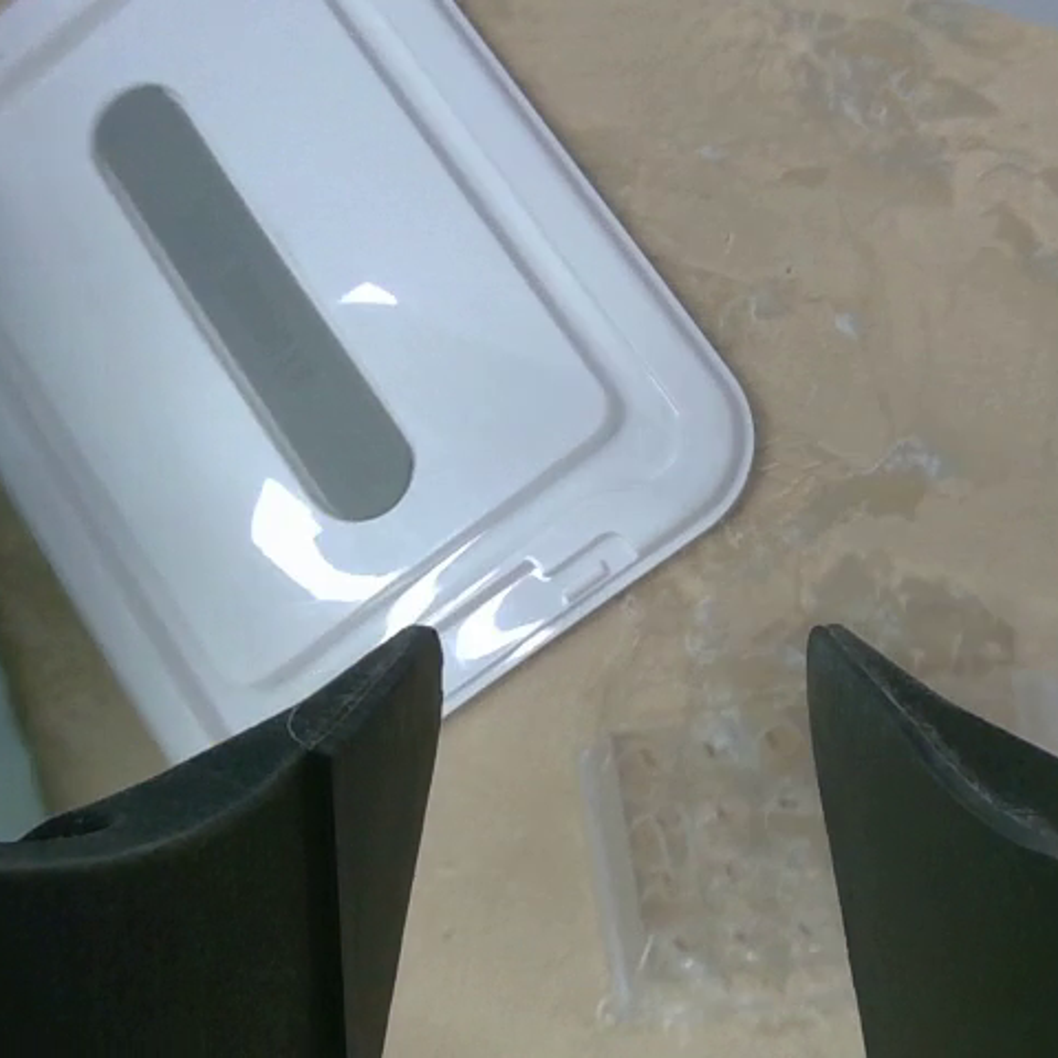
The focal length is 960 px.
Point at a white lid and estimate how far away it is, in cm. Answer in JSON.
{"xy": [184, 192], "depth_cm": 31.1}
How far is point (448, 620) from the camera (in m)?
0.292
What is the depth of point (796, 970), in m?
0.286
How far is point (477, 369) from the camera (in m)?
0.295
